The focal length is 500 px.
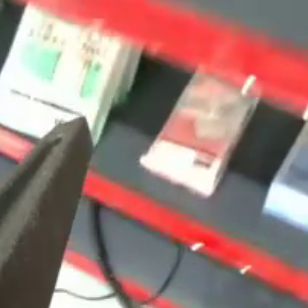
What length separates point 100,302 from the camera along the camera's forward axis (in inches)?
47.20

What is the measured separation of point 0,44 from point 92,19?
58.8 centimetres

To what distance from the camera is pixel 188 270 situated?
3.532 ft

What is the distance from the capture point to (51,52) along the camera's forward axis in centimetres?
81.3

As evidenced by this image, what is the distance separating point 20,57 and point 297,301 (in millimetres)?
702

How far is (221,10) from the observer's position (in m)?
0.36

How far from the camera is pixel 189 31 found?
370 millimetres

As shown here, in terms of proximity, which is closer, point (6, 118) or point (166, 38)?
point (166, 38)

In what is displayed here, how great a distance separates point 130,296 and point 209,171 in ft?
1.61

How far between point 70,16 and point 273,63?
0.600 ft

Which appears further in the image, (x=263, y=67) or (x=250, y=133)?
(x=250, y=133)

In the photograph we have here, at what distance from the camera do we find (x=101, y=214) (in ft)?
3.83

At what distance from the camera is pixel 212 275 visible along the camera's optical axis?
1064 mm

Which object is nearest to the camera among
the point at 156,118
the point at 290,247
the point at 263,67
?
the point at 263,67

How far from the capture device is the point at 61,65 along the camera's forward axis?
80.6cm

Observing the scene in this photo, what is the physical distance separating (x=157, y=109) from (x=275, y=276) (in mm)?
331

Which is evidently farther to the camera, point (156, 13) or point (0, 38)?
point (0, 38)

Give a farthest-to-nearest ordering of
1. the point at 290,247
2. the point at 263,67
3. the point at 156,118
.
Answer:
the point at 156,118, the point at 290,247, the point at 263,67

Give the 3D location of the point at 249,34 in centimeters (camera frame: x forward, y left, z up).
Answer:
(34.6, -6.7, 8.4)

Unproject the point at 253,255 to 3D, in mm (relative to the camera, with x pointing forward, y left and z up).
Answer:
(686, -139, -142)

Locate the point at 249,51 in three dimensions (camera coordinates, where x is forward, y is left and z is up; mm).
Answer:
(349, -67, 73)

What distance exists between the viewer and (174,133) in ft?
2.52

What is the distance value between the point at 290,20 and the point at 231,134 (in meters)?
0.40
